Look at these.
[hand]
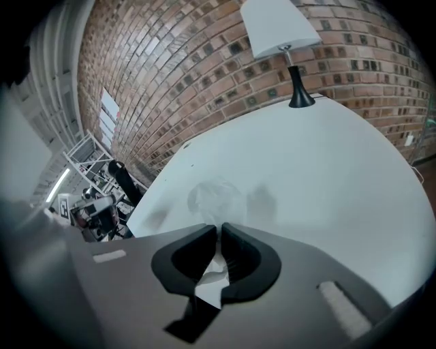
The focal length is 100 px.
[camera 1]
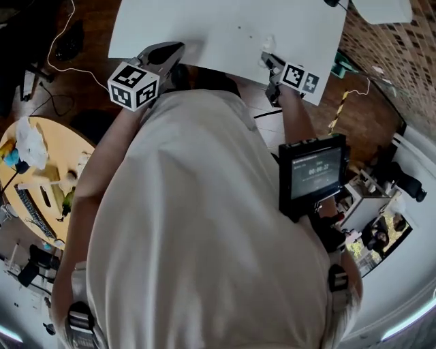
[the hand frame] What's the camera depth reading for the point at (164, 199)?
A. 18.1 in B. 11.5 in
B. 11.5 in
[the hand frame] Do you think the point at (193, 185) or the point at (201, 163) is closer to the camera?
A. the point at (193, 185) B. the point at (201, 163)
A. the point at (193, 185)
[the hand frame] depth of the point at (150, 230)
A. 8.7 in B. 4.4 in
A. 8.7 in
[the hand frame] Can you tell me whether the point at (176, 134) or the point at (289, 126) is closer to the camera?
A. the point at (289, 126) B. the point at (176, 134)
A. the point at (289, 126)
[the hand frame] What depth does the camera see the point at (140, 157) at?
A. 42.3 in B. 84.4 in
A. 42.3 in
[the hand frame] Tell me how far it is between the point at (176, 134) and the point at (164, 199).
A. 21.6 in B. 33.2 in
A. 21.6 in
